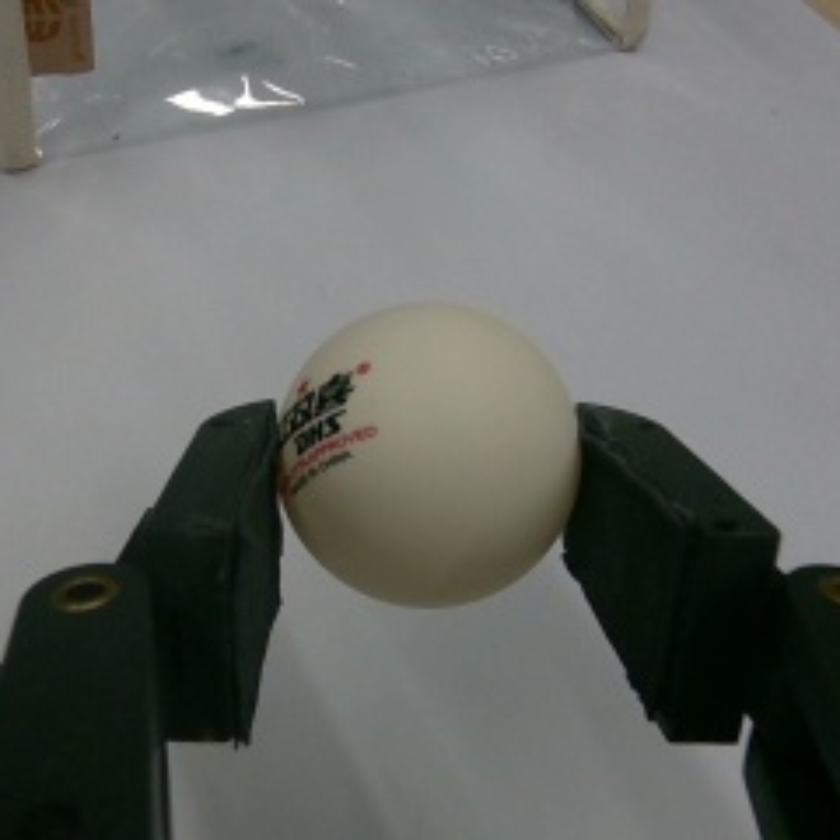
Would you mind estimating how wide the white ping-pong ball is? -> ~3.1 cm
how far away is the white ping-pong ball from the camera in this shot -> ~7.1 cm
